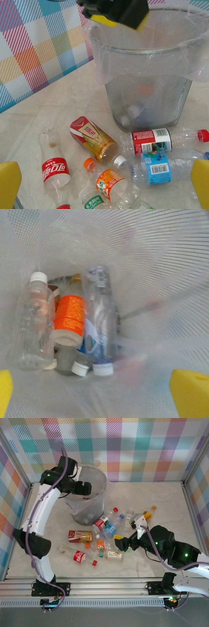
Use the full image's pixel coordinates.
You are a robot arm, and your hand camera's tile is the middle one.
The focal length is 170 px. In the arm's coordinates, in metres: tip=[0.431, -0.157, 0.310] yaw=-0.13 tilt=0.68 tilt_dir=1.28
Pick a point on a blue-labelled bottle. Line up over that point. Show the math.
Blue-labelled bottle: at (100, 318)
Going straight down, the gripper lands at: (73, 359)
Offset right in the image ≈ 0.043 m
Offset up in the image ≈ 0.070 m
Image right, in the arm's axes = (cos(yaw), sin(yaw)) = (cos(-0.13), sin(-0.13)) = (0.992, -0.130)
Image up, in the arm's axes = (-sin(yaw), cos(yaw)) = (0.130, 0.992)
Move = offset right × image right + offset up × image up = 0.043 × (0.992, -0.130) + 0.070 × (0.130, 0.992) = (0.052, 0.064) m
Goal = tip + move = (0.431, -0.157) + (0.052, 0.064) = (0.483, -0.093) m
Distance to move = √(0.052² + 0.064²) = 0.082 m
Lined up before moving (within 0.02 m)? 0.082 ≥ 0.02, so no
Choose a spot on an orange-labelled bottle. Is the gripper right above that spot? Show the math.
Orange-labelled bottle: at (69, 317)
Going straight down, the gripper lands at: (73, 359)
Offset right in the image ≈ -0.010 m
Offset up in the image ≈ 0.070 m
Image right, in the arm's axes = (cos(yaw), sin(yaw)) = (cos(-0.13), sin(-0.13)) = (0.992, -0.130)
Image up, in the arm's axes = (-sin(yaw), cos(yaw)) = (0.130, 0.992)
Move = offset right × image right + offset up × image up = -0.010 × (0.992, -0.130) + 0.070 × (0.130, 0.992) = (-0.001, 0.071) m
Goal = tip + move = (0.431, -0.157) + (-0.001, 0.071) = (0.430, -0.086) m
Distance to move = √((-0.001)² + 0.071²) = 0.071 m
Lined up (within 0.02 m)? 0.071 ≥ 0.02, so no
